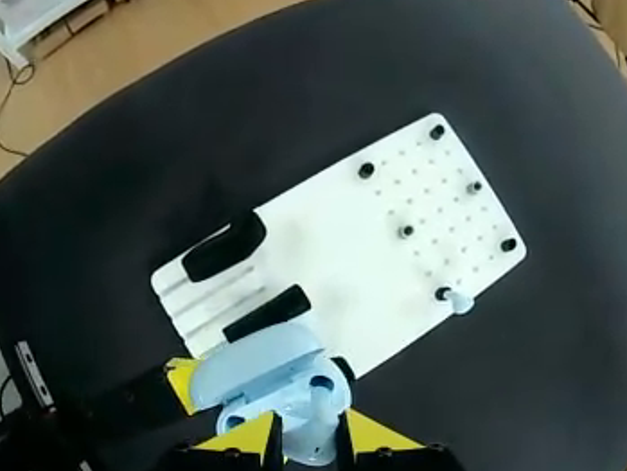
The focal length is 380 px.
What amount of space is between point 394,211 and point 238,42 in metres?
0.229

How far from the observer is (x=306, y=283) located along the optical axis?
0.298 meters

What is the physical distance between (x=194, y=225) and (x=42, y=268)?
0.530 feet

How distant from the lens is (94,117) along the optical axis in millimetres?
323

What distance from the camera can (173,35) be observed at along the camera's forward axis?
1.180 meters

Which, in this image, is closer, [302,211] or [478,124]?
[302,211]

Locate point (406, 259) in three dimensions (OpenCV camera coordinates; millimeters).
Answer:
(77, 19, 306)

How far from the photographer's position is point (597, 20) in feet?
3.269

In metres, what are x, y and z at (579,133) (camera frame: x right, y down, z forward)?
(0.306, -0.128, 0.354)

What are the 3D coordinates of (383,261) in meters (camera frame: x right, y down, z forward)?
(0.057, 0.021, 0.304)

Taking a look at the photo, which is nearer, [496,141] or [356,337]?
[356,337]

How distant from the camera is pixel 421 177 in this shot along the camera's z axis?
32.1 cm

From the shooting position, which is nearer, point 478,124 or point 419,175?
point 419,175

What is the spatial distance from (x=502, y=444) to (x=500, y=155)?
0.281 meters

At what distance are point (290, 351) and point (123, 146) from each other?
0.292 m

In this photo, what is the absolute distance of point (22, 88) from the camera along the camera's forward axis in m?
1.122

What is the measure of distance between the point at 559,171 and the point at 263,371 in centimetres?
37.6

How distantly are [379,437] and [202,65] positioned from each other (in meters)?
0.358

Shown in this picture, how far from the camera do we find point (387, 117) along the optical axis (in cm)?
33.7

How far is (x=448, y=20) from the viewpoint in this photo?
1.206ft

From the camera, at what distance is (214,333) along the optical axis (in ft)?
0.935
